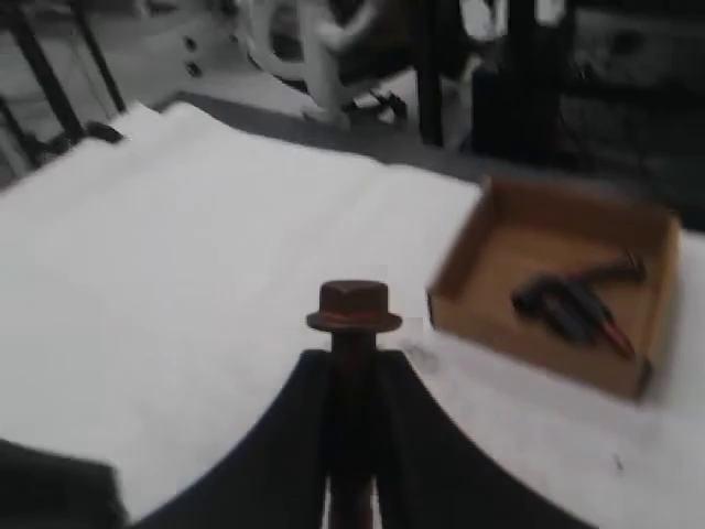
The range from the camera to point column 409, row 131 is 1998 millimeters.
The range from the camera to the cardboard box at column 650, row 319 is 410 millimeters.
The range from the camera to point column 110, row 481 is 198 millimeters.
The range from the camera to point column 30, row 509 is 167 millimeters.
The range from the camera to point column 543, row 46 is 1736 millimeters.
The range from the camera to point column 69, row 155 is 711 millimeters.
